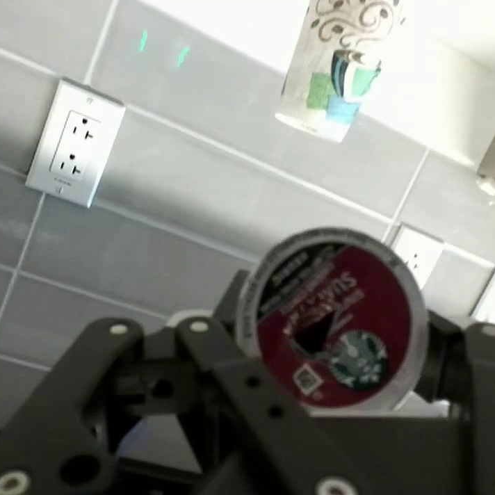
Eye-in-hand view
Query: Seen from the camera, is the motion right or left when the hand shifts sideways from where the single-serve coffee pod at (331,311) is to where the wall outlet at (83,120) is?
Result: left
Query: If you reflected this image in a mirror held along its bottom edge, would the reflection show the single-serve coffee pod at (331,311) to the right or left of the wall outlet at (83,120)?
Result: right
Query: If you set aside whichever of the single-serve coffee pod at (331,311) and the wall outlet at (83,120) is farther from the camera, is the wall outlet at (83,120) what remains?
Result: no
